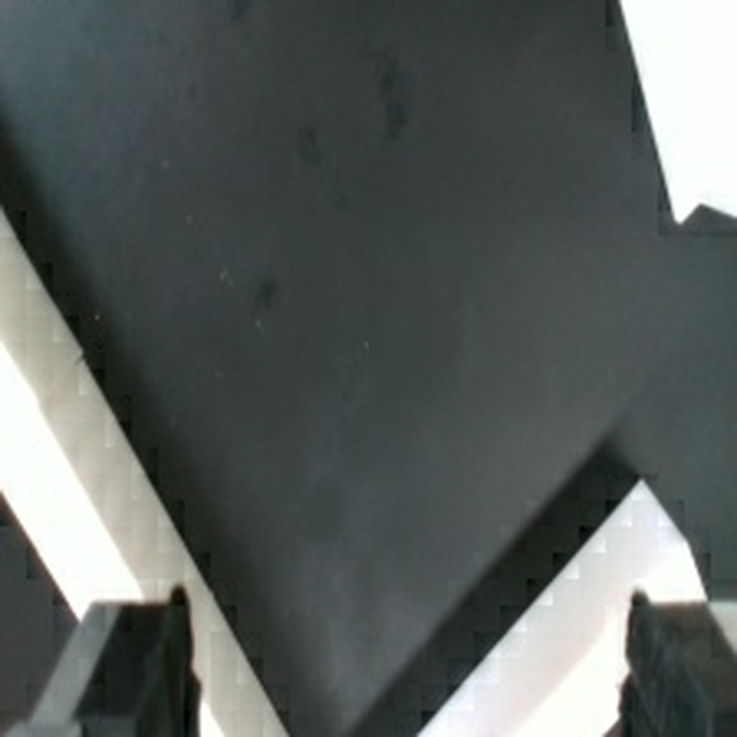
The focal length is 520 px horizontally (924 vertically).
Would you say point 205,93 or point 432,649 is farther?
point 432,649

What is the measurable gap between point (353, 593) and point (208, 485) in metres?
0.062

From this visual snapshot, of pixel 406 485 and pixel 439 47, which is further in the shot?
pixel 406 485

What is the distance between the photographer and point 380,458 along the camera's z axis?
0.201 meters

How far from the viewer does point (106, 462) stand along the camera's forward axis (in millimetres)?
181

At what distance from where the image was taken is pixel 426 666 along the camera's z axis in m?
0.217

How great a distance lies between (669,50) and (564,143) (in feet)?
0.116

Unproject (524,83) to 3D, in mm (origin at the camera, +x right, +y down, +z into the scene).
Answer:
(52, -54, 181)

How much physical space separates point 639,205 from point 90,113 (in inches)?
7.60

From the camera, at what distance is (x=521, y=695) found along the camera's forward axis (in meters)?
0.196

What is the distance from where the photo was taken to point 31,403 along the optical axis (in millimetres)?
161

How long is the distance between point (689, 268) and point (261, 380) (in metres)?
0.161

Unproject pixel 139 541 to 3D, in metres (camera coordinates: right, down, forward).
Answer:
(-0.082, 0.035, 0.182)

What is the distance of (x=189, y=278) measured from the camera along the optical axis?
0.186 metres

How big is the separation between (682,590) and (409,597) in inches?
3.86

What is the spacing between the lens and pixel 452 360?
19.6 cm

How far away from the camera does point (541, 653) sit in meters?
0.200

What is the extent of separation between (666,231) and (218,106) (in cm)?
16.2

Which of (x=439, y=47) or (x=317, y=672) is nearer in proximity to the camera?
(x=439, y=47)

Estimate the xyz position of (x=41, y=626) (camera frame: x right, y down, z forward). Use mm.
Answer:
(-130, 58, 204)

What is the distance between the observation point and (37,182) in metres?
0.178
